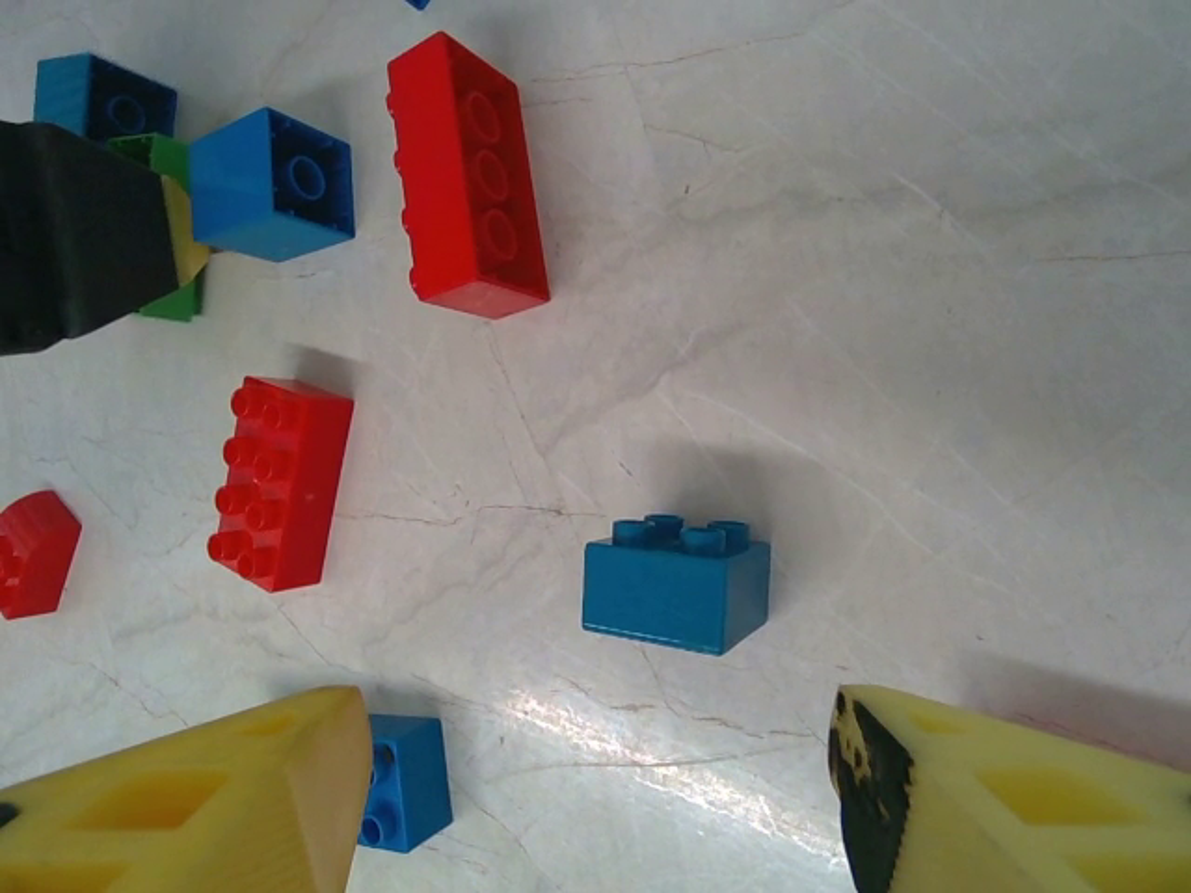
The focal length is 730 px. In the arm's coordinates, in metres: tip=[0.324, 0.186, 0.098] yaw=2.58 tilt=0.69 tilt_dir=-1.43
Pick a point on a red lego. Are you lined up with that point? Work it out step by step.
Red lego: at (469, 218)
Going straight down, the gripper lands at: (740, 636)
Offset right in the picture ≈ -0.060 m
Offset up in the picture ≈ 0.094 m
Picture right, in the arm's axes = (cos(yaw), sin(yaw)) = (cos(2.58), sin(2.58)) = (-0.846, 0.533)
Picture up, in the arm's axes = (-sin(yaw), cos(yaw)) = (-0.533, -0.846)
Move = offset right × picture right + offset up × picture up = -0.060 × (-0.846, 0.533) + 0.094 × (-0.533, -0.846) = (0.001, -0.112) m
New position = tip + move = (0.324, 0.186) + (0.001, -0.112) = (0.325, 0.074) m
Length of the move = √(0.001² + (-0.112)²) = 0.112 m
Lined up (within 0.02 m)? 0.112 ≥ 0.02, so no
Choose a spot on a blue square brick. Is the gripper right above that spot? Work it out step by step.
Blue square brick: at (406, 810)
Going straight down, the gripper lands at: (740, 636)
Offset right in the picture ≈ -0.100 m
Offset up in the picture ≈ -0.058 m
Picture right, in the arm's axes = (cos(yaw), sin(yaw)) = (cos(2.58), sin(2.58)) = (-0.846, 0.533)
Picture up, in the arm's axes = (-sin(yaw), cos(yaw)) = (-0.533, -0.846)
Move = offset right × picture right + offset up × picture up = -0.100 × (-0.846, 0.533) + (-0.058) × (-0.533, -0.846) = (0.116, -0.004) m
New position = tip + move = (0.324, 0.186) + (0.116, -0.004) = (0.440, 0.182) m
Length of the move = √(0.116² + (-0.004)²) = 0.116 m
Lined up (within 0.02 m)? 0.116 ≥ 0.02, so no
